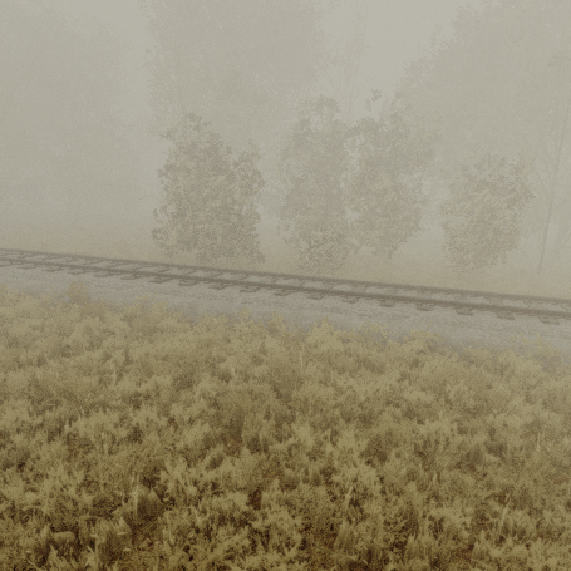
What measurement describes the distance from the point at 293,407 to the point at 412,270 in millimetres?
11860

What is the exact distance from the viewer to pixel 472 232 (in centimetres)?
1554

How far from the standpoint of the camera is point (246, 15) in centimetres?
2735

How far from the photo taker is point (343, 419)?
5.77m

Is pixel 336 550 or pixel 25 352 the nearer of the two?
pixel 336 550

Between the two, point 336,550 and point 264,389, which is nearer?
point 336,550

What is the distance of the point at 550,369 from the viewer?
7.66 m

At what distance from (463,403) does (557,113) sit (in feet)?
52.2

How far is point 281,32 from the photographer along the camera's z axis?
26.2m

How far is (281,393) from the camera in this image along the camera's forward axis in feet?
22.7

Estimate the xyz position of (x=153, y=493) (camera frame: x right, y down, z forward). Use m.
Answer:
(-1.41, 2.26, 4.28)

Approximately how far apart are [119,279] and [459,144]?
1970cm

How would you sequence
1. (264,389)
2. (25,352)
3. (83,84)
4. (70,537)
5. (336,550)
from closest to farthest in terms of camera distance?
(336,550), (70,537), (264,389), (25,352), (83,84)

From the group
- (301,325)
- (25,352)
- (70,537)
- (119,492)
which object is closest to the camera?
(70,537)

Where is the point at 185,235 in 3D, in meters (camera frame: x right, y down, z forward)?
(-4.06, -1.98, 17.42)

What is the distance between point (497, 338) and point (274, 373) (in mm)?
5170

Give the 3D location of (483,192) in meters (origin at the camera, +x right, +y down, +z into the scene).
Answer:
(7.18, -3.30, 14.22)

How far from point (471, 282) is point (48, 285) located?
14.5 metres

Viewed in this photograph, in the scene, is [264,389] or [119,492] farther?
[264,389]

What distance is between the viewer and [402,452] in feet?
16.6

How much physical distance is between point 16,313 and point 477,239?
14.6 m
